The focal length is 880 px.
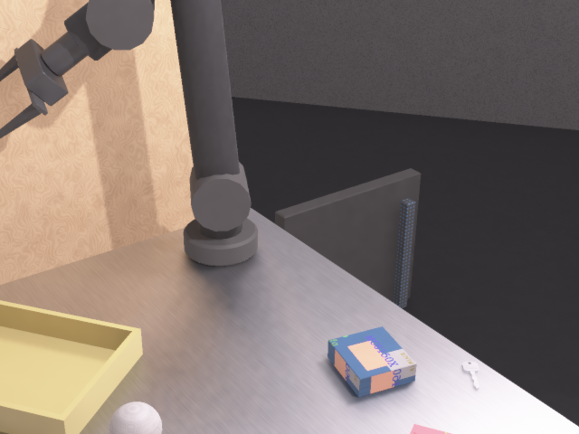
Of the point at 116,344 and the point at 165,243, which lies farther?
the point at 165,243

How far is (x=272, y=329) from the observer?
1.169 m

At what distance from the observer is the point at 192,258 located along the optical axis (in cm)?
132.1

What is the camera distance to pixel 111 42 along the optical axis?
1154 millimetres

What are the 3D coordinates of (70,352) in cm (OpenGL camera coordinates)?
(-27.6, -17.0, -111.7)

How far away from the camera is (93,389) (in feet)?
3.297

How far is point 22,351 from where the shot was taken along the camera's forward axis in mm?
1118

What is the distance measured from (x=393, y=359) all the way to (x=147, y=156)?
2.000ft

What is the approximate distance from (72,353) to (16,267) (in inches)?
13.71

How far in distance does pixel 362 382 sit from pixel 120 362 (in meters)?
0.290

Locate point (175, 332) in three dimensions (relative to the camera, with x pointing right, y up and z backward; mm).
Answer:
(-150, -152, -1162)

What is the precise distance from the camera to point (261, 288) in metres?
1.258

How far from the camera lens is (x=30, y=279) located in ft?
4.179

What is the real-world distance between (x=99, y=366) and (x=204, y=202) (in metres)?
0.292

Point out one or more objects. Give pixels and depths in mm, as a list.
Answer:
- key (471, 370): 1088 mm
- box (371, 361): 1064 mm

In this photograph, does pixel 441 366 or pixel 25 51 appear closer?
pixel 441 366

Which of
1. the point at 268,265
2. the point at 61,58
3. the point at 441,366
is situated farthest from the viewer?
the point at 268,265

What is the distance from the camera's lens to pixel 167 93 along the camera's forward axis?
4.756 ft
